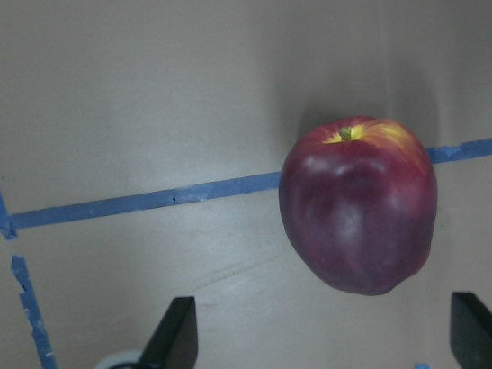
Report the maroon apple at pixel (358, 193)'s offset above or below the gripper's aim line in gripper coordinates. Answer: The up/down offset of the maroon apple at pixel (358, 193) from the tool axis, in gripper coordinates, is 3.8 cm up.
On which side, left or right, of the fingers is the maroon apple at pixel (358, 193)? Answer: The maroon apple at pixel (358, 193) is positioned to the gripper's right.
